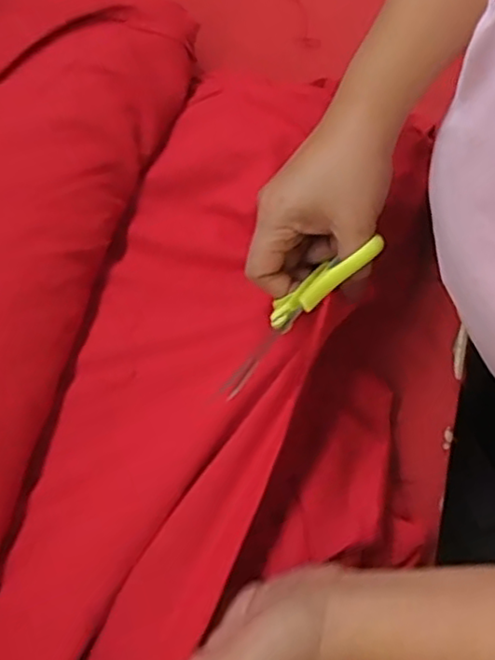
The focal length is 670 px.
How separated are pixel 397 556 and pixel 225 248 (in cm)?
26.1

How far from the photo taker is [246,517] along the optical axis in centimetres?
44.7

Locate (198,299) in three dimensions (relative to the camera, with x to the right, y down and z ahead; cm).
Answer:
(-3.4, -2.4, 50.4)

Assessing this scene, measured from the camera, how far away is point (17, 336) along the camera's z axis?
469 millimetres

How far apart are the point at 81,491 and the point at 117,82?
0.295 metres

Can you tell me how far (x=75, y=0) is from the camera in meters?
0.527

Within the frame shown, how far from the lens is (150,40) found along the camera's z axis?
1.699ft

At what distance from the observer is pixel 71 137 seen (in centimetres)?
48.7

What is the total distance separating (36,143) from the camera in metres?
0.476

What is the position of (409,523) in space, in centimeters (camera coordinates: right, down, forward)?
(12.4, 14.4, 50.3)

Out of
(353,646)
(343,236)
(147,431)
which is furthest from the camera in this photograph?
(147,431)

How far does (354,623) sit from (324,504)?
11.1 cm

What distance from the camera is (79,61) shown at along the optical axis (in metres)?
0.497

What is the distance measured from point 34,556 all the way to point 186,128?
1.061ft

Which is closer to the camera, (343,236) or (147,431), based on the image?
(343,236)

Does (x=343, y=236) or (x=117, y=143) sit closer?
(x=343, y=236)

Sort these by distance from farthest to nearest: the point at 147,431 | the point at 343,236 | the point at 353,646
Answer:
the point at 147,431
the point at 343,236
the point at 353,646

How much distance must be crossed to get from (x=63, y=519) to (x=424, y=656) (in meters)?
0.253

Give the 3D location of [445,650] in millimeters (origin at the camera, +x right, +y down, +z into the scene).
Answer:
(105, 166, 351)

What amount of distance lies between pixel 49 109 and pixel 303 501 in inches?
12.91

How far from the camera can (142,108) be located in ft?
1.686

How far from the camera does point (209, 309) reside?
498 millimetres
